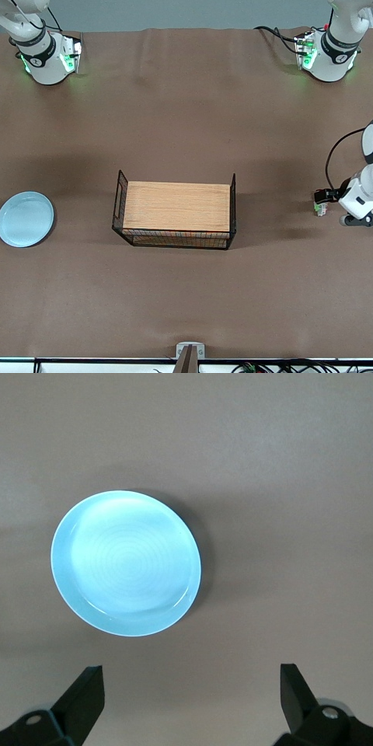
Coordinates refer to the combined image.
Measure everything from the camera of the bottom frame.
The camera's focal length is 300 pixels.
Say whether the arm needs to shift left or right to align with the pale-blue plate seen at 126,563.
Left, judging by the image.
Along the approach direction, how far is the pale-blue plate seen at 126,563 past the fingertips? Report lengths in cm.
22.8 cm forward.
